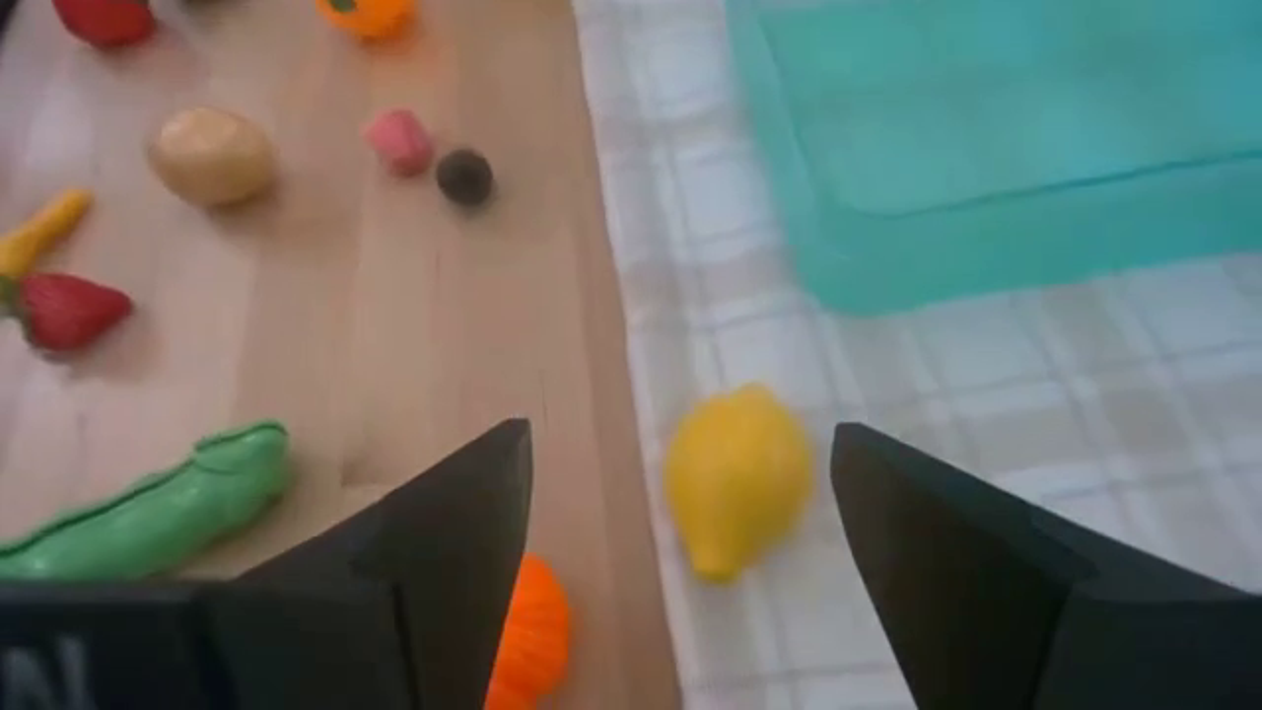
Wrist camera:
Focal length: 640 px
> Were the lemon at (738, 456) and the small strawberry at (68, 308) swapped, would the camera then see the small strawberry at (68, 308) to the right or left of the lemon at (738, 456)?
right
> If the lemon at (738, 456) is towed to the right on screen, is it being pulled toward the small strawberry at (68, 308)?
no
